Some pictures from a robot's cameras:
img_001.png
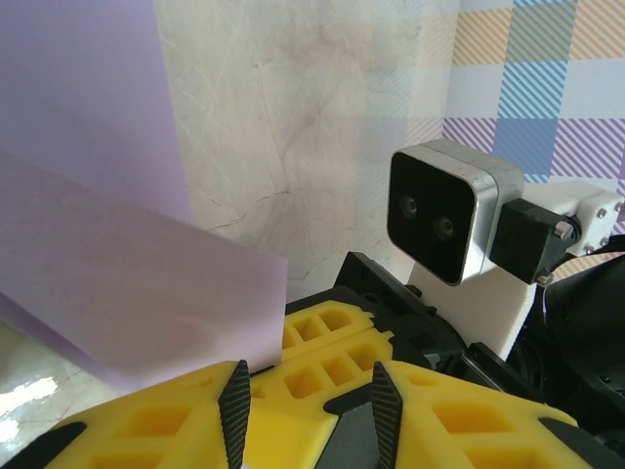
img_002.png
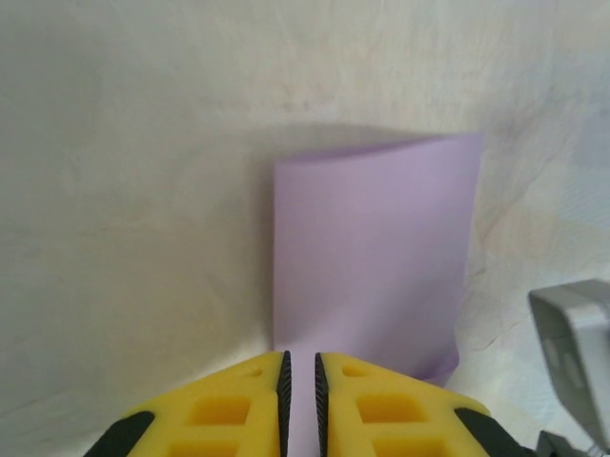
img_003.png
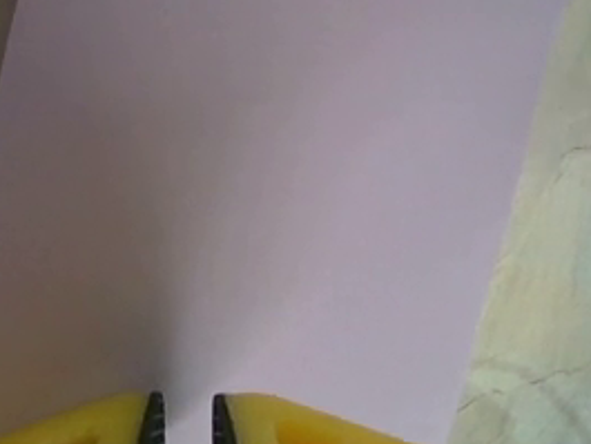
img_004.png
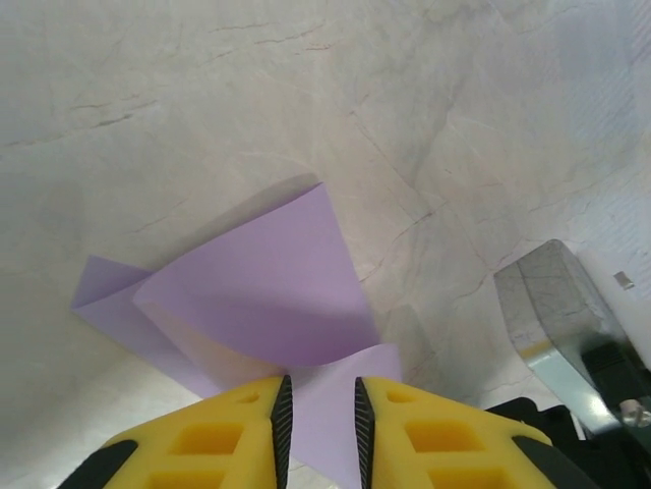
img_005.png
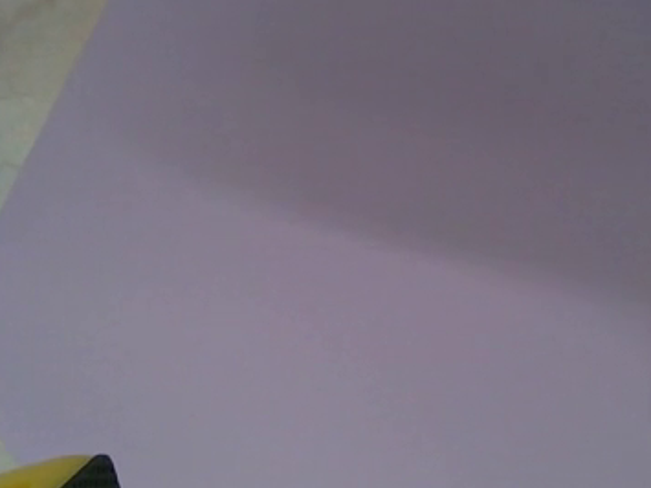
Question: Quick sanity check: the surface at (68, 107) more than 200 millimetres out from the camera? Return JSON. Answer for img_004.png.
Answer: {"estimate": false}

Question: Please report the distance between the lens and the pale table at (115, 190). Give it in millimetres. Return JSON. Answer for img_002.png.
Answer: {"estimate_mm": 72}

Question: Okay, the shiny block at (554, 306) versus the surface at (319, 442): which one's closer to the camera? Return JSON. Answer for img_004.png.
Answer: {"estimate": "shiny block at (554, 306)"}

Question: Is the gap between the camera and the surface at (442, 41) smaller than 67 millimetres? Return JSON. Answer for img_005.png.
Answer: {"estimate": false}

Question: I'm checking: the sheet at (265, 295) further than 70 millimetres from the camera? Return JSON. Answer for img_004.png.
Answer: {"estimate": true}

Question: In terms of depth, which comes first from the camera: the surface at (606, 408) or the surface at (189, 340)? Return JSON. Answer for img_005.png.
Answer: {"estimate": "surface at (606, 408)"}

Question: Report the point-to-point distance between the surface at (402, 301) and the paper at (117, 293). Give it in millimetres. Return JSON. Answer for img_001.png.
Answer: {"estimate_mm": 106}

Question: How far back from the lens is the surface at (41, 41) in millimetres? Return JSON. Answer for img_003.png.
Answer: {"estimate_mm": 65}

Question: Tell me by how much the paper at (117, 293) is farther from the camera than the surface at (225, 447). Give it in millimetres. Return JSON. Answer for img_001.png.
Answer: {"estimate_mm": 27}

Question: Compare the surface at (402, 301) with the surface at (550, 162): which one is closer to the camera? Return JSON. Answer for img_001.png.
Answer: {"estimate": "surface at (402, 301)"}

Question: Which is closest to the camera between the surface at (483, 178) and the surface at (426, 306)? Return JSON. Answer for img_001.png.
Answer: {"estimate": "surface at (483, 178)"}

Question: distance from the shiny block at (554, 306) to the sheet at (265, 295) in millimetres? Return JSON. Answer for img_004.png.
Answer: {"estimate_mm": 82}

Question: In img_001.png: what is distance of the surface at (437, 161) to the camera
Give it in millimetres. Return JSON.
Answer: {"estimate_mm": 128}

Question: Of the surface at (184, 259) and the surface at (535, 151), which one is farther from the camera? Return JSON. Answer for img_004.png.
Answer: {"estimate": "surface at (535, 151)"}

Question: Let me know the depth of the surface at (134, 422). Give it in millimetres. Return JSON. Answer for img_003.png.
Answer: {"estimate_mm": 82}

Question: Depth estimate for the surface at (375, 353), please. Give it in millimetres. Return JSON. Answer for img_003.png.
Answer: {"estimate_mm": 133}

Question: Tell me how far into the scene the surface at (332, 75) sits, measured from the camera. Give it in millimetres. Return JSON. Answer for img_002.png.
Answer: {"estimate_mm": 93}

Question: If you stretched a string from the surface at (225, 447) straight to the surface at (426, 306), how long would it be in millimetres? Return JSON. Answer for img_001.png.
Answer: {"estimate_mm": 108}

